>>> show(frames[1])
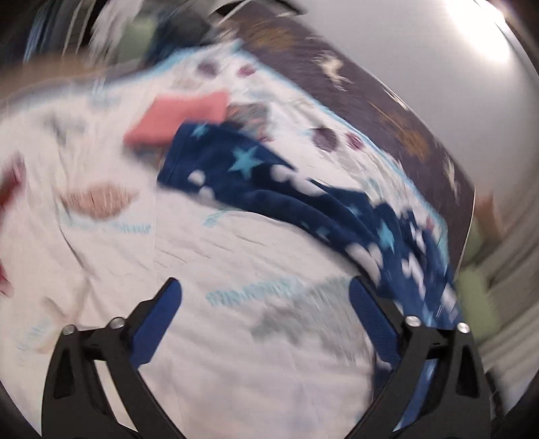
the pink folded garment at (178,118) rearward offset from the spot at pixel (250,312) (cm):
18.3
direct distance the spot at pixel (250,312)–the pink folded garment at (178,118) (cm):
37.8
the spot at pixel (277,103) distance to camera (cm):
70.6
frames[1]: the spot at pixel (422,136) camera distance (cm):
90.5
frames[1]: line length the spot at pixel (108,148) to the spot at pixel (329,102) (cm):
90.4
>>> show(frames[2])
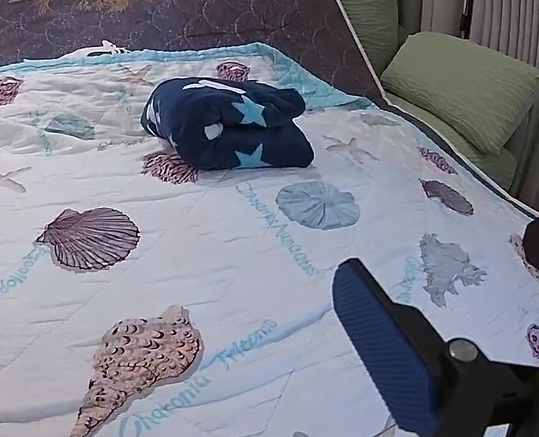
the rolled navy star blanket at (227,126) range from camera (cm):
55.3
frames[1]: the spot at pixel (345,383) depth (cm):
13.8
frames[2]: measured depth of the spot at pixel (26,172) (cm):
52.8
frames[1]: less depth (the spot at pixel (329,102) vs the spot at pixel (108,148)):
spot at pixel (108,148)
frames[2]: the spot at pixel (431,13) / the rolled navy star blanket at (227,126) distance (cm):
127.1
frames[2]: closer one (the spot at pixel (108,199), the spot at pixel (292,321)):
spot at pixel (292,321)
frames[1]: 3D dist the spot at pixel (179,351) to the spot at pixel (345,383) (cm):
15.1
